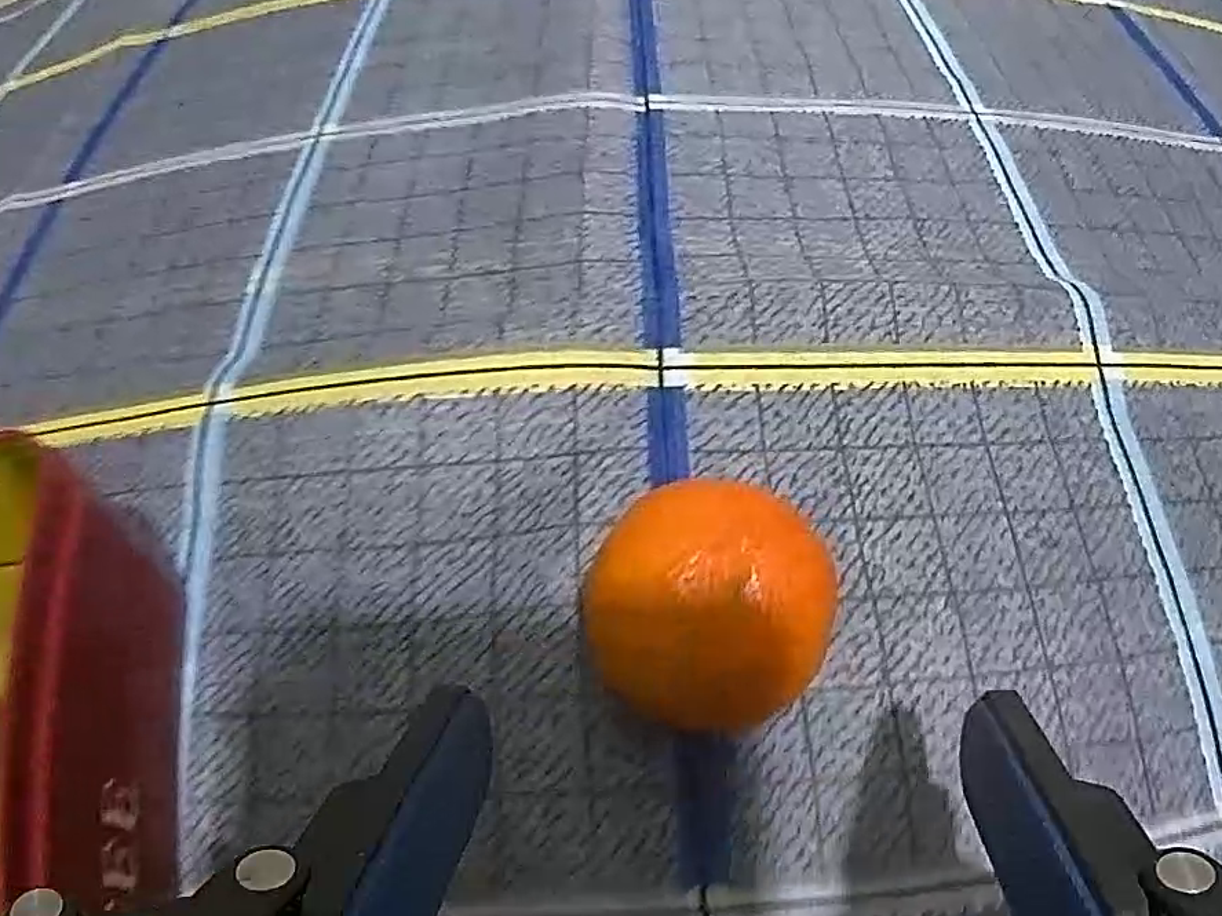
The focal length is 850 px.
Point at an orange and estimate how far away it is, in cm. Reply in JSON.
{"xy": [710, 602], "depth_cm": 12.2}
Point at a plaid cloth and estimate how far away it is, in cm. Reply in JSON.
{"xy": [858, 234], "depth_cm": 21.0}
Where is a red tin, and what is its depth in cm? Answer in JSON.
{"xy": [94, 648], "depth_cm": 11.0}
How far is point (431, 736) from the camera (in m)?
0.097
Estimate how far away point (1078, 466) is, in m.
0.176
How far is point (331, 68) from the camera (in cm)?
24.8
